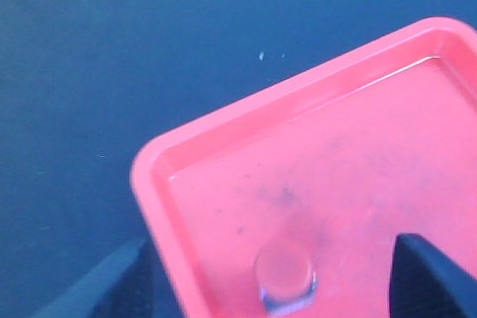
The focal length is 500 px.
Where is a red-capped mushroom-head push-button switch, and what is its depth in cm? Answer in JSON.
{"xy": [284, 277], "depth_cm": 32.0}
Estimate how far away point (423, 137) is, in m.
0.45
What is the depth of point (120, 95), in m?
0.49
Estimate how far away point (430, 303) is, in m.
0.10
